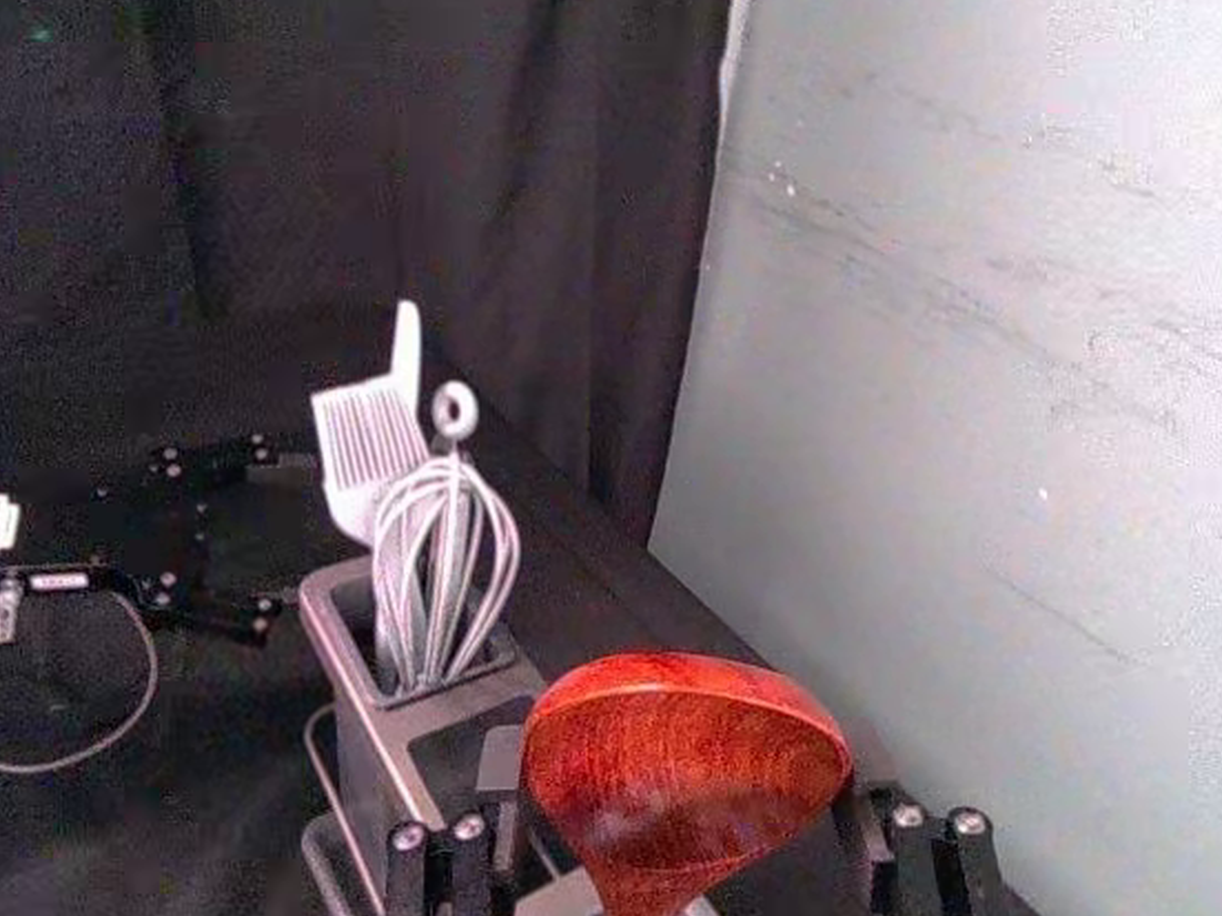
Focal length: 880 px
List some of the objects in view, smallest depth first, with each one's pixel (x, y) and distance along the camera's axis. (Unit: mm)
- white slotted spatula: [369, 431], 287 mm
- white whisk: [431, 526], 289 mm

